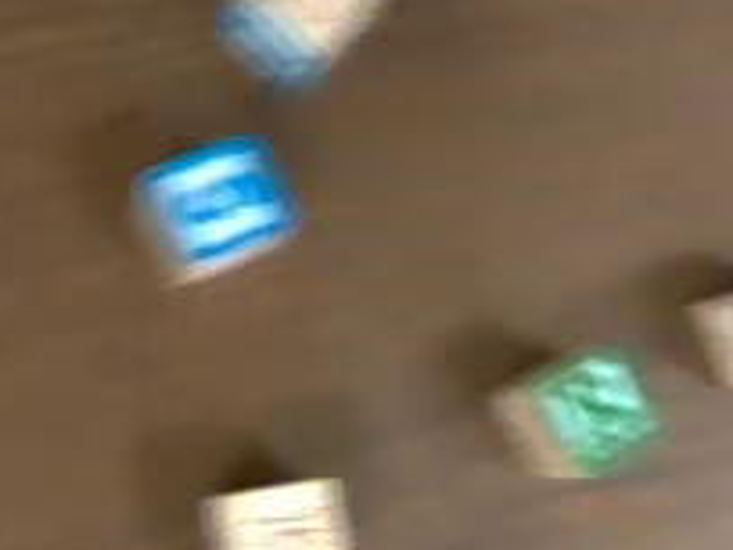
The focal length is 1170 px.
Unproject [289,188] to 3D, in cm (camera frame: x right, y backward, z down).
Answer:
(-2.4, -36.6, -2.7)

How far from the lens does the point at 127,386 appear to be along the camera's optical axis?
0.34 meters

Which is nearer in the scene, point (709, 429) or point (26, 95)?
point (26, 95)

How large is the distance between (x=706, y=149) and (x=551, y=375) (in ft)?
0.38

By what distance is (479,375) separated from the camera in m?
0.37

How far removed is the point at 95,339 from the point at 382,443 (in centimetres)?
9.2

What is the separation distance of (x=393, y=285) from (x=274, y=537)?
9.3 cm

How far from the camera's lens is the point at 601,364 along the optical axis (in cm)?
34.9

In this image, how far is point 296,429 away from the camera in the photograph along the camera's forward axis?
0.35m

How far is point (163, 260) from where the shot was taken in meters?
0.35

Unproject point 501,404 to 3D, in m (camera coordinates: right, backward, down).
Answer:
(0.042, -0.370, 0.041)

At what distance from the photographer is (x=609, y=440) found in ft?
1.13

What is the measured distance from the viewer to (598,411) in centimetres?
34.6

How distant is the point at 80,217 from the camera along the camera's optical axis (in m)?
0.35

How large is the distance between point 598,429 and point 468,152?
10.0 centimetres

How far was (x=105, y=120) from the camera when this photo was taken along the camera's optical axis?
0.35 m

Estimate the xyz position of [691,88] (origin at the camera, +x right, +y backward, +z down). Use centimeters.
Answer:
(11.4, -41.1, -6.5)

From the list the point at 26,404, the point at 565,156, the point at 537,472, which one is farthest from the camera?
the point at 565,156

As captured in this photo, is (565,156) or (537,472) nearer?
(537,472)

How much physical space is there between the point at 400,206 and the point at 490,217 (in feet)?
0.10

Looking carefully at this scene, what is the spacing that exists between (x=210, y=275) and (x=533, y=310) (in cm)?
10.5

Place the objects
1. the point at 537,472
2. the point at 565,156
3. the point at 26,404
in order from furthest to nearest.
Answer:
the point at 565,156 → the point at 537,472 → the point at 26,404
